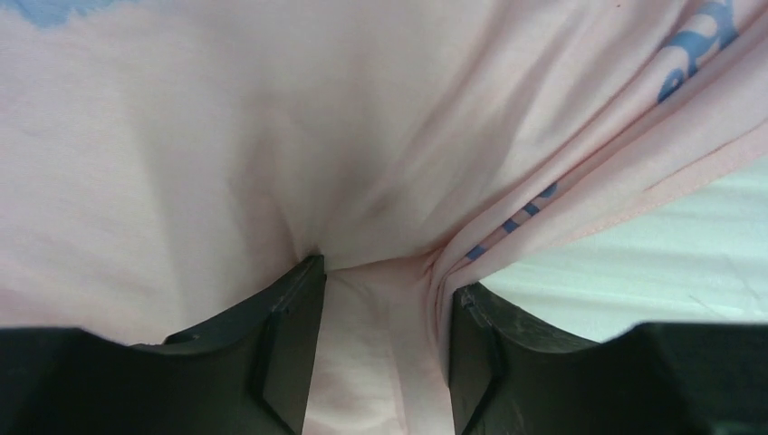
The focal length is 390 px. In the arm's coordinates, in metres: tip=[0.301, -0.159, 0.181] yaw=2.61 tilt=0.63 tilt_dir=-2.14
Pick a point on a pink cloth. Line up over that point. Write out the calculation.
Pink cloth: at (238, 135)
Spot straight below the gripper: (377, 267)
Error right in the picture ≈ -0.043 m
Error up in the picture ≈ 0.050 m
Picture right, in the arm's axes = (cos(yaw), sin(yaw)) = (cos(2.61), sin(2.61)) = (-0.862, 0.507)
Picture up, in the arm's axes = (-sin(yaw), cos(yaw)) = (-0.507, -0.862)
Move = error right · picture right + error up · picture up = -0.043 · (-0.862, 0.507) + 0.050 · (-0.507, -0.862) = (0.012, -0.065) m
New position = tip + move = (0.301, -0.159) + (0.012, -0.065) = (0.313, -0.224) m
Distance to move = √(0.012² + (-0.065)²) = 0.066 m
Lined up already (within 0.02 m)? 0.066 ≥ 0.02, so no
